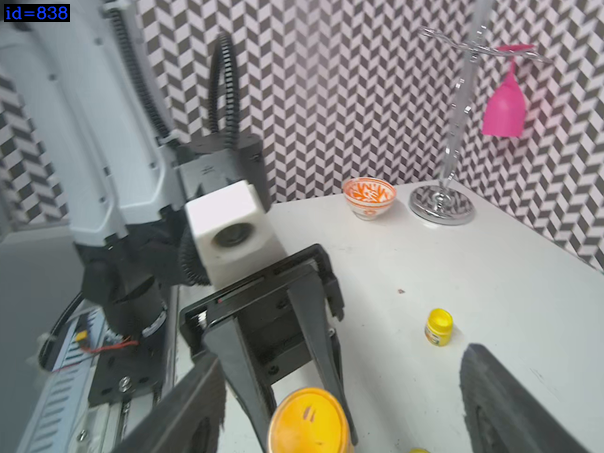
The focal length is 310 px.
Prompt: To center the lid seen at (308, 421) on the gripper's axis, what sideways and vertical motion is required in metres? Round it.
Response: 0.01 m left, 0.05 m down

